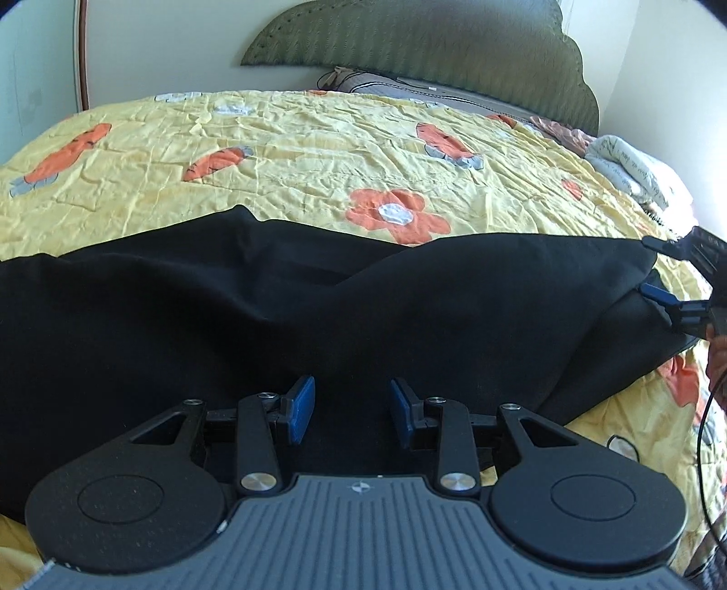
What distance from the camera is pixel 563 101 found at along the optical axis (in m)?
1.453

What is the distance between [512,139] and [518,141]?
0.014 metres

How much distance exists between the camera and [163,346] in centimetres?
14.5

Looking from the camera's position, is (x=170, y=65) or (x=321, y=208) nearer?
(x=321, y=208)

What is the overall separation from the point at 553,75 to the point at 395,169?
1785 millimetres

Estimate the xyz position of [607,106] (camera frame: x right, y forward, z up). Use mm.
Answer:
(1681, 1524, 1343)

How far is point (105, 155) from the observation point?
0.313m

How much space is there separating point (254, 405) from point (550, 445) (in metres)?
0.085

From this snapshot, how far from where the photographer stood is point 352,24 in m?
1.024

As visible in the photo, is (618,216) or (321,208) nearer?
(321,208)

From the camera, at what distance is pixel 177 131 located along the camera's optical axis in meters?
0.388

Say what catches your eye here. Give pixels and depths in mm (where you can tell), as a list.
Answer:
- yellow flowered bedspread (317,150): 387 mm
- black pants (282,309)
- green padded headboard (422,41): 1127 mm
- grey pillow strip (435,93)

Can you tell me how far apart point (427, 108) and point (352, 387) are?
2.446 feet

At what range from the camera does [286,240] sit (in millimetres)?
233

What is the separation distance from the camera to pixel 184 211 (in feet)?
0.850

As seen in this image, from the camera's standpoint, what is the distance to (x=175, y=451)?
0.065 meters

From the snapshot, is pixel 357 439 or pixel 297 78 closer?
pixel 357 439

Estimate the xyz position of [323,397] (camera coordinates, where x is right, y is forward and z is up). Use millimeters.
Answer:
(-16, 148, -41)
